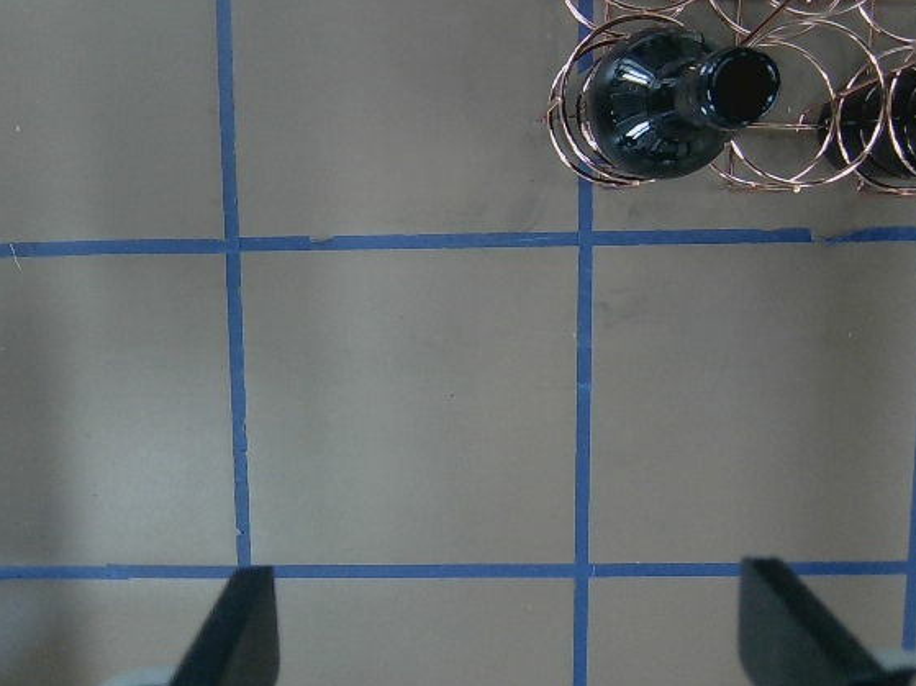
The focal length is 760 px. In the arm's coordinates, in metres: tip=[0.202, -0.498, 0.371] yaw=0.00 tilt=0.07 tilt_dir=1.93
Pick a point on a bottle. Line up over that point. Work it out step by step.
Bottle: pixel (666, 103)
Where the gripper would land: (477, 355)
Gap right in the image ≈ 0.081 m
Gap up in the image ≈ 0.132 m
Image right, in the arm's axes = (cos(yaw), sin(yaw)) = (cos(0.00), sin(0.00)) = (1.000, 0.000)
Image up, in the arm's axes = (-sin(yaw), cos(yaw)) = (0.000, 1.000)
Move = gap right × image right + gap up × image up = 0.081 × (1.000, 0.000) + 0.132 × (0.000, 1.000) = (0.081, 0.132) m
Target = tip + move = (0.202, -0.498) + (0.081, 0.132) = (0.283, -0.366) m
Length of the move = √(0.081² + 0.132²) = 0.155 m
Lined up before moving (within 0.02 m)? 0.155 ≥ 0.02, so no
